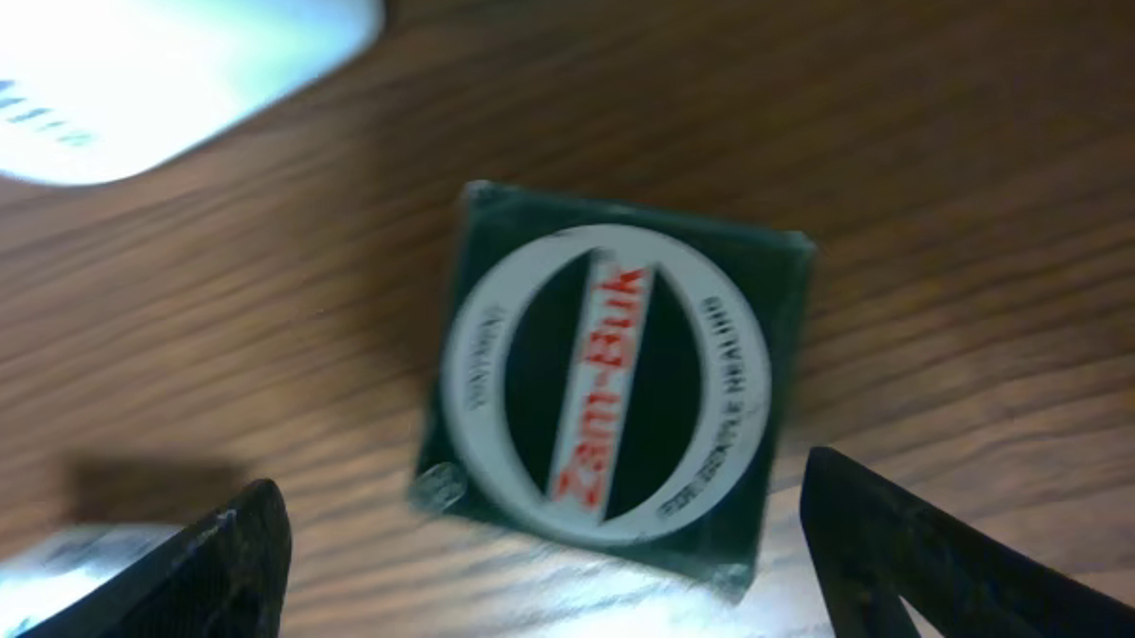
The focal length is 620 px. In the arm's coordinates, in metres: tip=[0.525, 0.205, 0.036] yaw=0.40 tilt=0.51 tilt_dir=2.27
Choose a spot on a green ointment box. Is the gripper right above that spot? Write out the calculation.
Green ointment box: at (608, 407)
Where the gripper would land: (534, 499)
Gap right in the picture ~ 0.013 m
Gap up in the picture ~ 0.016 m
Picture right, in the arm's axes = (cos(yaw), sin(yaw)) = (cos(0.40), sin(0.40)) = (0.921, 0.389)
Picture up, in the arm's axes = (-sin(yaw), cos(yaw)) = (-0.389, 0.921)
Move = gap right * picture right + gap up * picture up = 0.013 * (0.921, 0.389) + 0.016 * (-0.389, 0.921) = (0.006, 0.020) m
New position = tip + move = (0.525, 0.205) + (0.006, 0.020) = (0.531, 0.225) m
Length of the move = sqrt(0.006**2 + 0.020**2) = 0.021 m
Lined up (within 0.02 m)? 0.021 >= 0.02, so no
